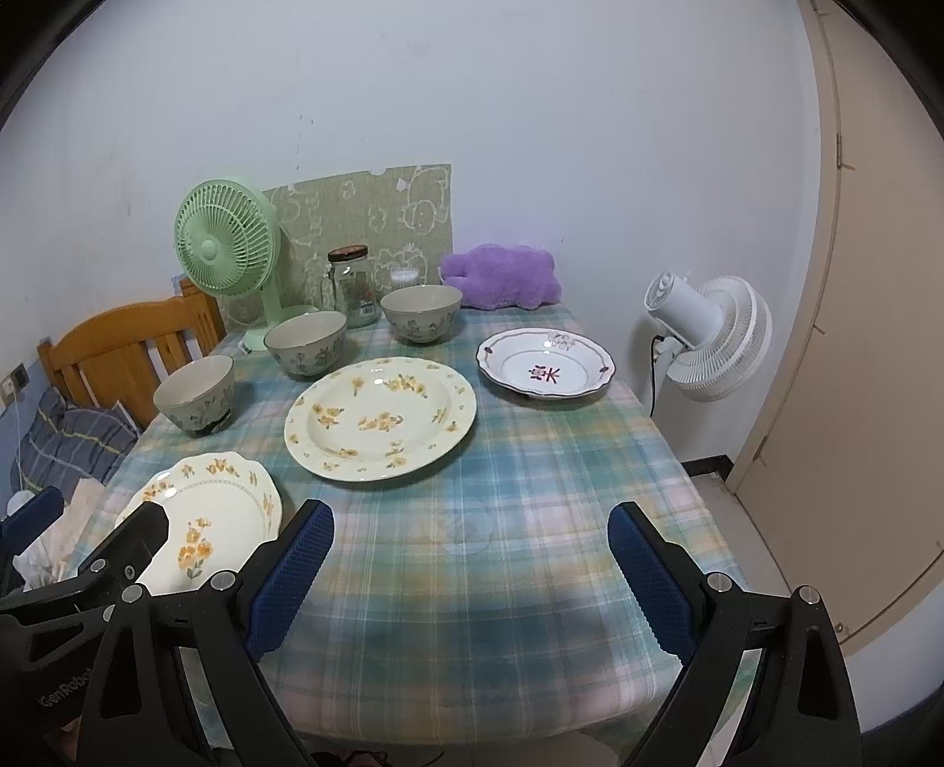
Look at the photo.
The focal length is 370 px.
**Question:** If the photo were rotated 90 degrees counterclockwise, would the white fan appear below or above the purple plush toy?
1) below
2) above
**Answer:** 2

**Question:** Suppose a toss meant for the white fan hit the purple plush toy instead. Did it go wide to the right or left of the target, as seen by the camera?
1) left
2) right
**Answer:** 1

